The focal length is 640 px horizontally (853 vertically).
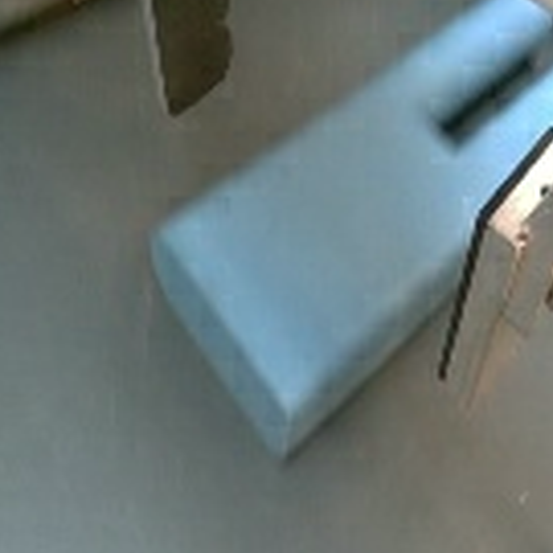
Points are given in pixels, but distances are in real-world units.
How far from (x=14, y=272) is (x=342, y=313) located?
0.087 m

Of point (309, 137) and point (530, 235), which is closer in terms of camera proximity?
point (530, 235)

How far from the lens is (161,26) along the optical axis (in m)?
0.145

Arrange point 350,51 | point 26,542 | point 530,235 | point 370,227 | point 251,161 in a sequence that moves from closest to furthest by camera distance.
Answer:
point 530,235, point 26,542, point 370,227, point 251,161, point 350,51

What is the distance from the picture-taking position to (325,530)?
140 mm

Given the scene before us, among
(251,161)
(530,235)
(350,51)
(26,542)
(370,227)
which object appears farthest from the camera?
(350,51)

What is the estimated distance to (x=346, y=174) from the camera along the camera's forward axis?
166mm

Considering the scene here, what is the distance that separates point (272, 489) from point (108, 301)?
0.188 feet

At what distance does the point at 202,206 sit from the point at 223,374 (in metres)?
0.031

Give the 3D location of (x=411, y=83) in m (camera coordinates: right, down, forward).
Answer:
(0.039, -0.042, 0.186)

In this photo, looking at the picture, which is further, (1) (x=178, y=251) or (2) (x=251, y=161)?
(2) (x=251, y=161)

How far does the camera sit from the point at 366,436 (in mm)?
152

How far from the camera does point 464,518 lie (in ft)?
0.470

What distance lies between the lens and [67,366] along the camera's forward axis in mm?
156

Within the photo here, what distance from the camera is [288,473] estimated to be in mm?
146

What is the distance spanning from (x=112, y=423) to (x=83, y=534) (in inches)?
0.82

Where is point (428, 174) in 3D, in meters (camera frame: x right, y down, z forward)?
(0.040, -0.020, 0.168)

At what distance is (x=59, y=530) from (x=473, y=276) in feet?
0.311

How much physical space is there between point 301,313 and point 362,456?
3.0cm

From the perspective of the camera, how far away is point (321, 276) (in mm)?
149

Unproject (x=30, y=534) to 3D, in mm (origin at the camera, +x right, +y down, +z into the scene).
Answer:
(-53, 42, 135)

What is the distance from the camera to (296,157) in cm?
16.8

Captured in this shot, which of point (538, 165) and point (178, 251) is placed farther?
point (178, 251)
